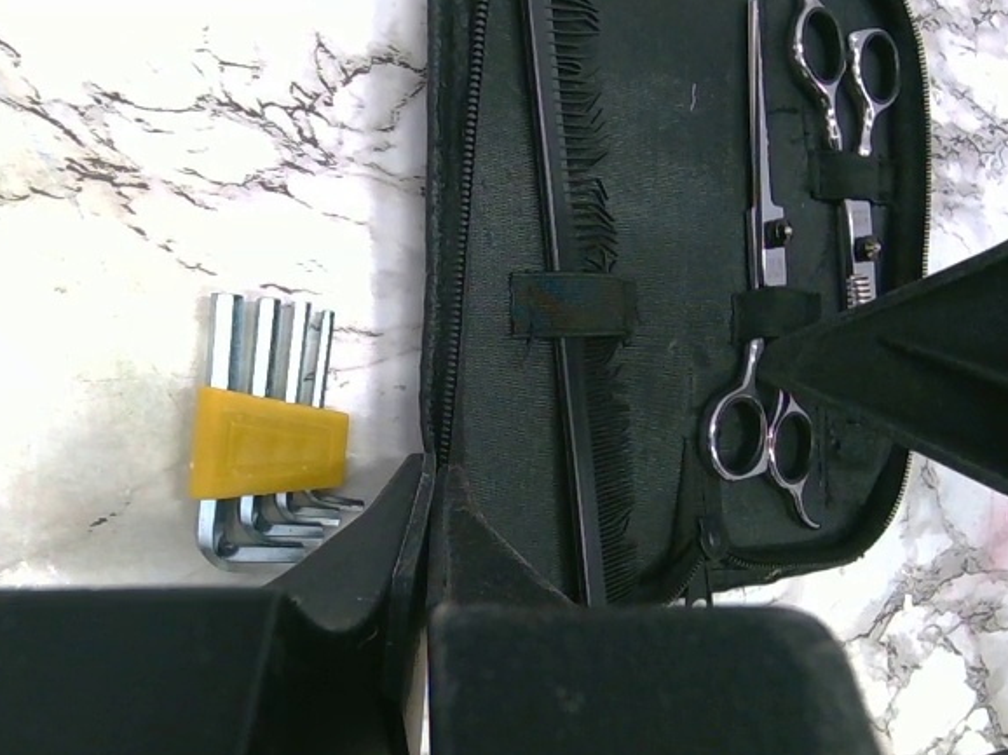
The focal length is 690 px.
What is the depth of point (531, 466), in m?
0.172
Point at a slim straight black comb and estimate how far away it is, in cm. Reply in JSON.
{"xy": [562, 18], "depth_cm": 17.7}
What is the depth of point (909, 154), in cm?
23.9
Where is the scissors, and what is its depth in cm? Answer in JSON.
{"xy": [871, 40], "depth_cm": 23.2}
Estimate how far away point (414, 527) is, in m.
0.103
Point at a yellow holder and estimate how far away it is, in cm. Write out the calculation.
Location: (255, 445)
Endpoints: (192, 442), (343, 454)
Apparent span = √((343 - 192)² + (454 - 442)²) = 151 px
Physical span ≈ 3.3 cm
Distance from the camera = focal length · physical span / apparent span = 690 · 3.3 / 151 = 15.1 cm
